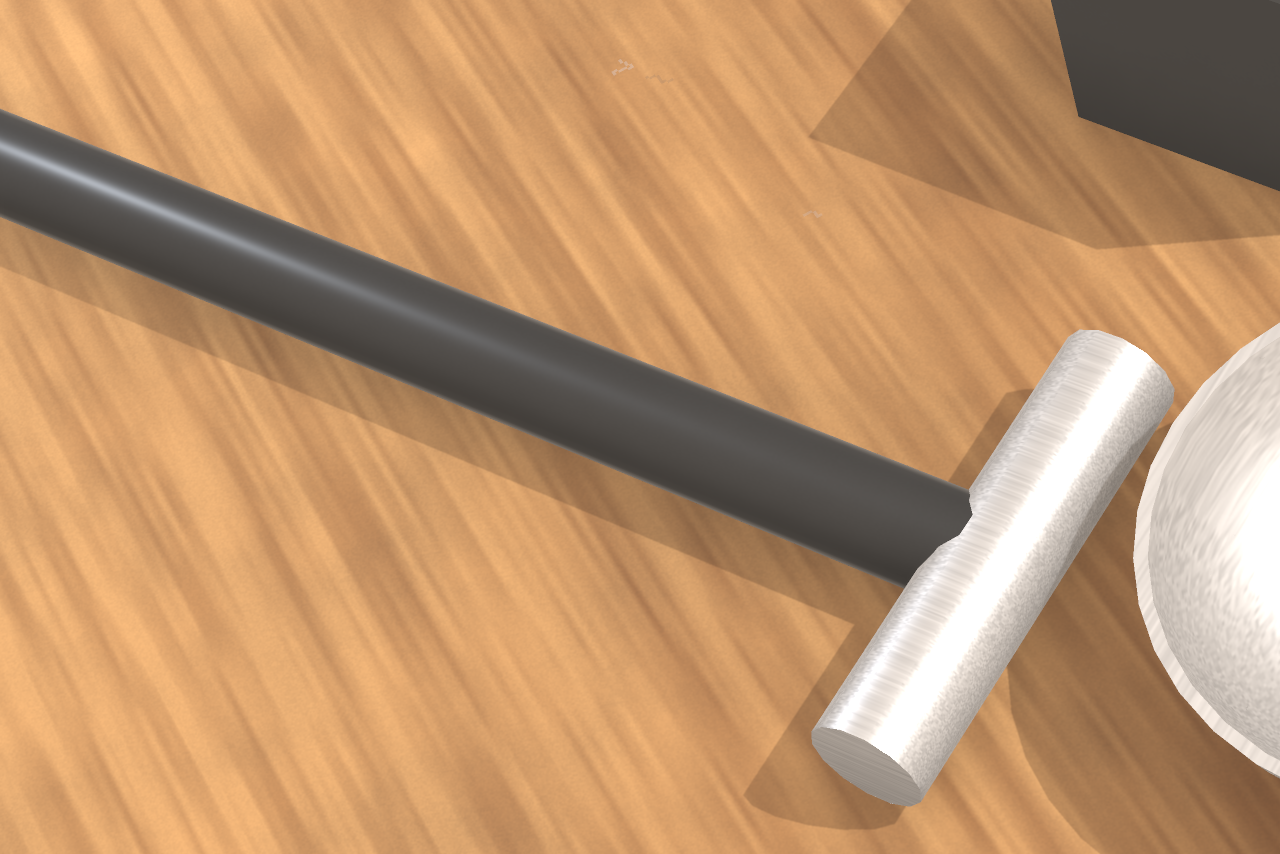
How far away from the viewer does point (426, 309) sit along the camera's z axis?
90.4 centimetres

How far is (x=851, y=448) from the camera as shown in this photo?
2.812 ft

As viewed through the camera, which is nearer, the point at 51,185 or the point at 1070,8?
the point at 1070,8

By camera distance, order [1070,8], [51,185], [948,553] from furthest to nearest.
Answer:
[51,185]
[1070,8]
[948,553]

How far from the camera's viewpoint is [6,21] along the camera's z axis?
102.7cm

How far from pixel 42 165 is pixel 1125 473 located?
0.926 ft

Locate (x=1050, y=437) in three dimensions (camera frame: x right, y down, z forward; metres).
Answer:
(0.088, 0.002, 0.841)

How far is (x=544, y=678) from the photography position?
869 millimetres

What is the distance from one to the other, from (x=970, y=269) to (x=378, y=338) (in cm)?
13.7

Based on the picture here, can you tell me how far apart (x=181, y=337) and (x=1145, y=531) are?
0.26m

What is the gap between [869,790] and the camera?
2.726ft

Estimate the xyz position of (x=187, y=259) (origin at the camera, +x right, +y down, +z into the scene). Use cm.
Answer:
(-10.8, -4.0, 93.6)

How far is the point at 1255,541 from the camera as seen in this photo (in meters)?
0.83

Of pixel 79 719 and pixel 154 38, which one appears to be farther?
pixel 154 38

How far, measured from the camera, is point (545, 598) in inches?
34.70

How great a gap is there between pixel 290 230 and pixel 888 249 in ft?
0.46

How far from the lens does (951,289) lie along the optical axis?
903 millimetres

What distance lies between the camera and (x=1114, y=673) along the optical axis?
0.83m

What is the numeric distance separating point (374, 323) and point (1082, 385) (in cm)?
16.9

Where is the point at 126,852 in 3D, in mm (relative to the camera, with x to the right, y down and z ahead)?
(-113, 94, 870)

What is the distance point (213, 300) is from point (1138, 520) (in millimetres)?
245

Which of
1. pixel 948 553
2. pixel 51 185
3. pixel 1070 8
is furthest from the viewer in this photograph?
pixel 51 185

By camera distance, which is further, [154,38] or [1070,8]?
[154,38]
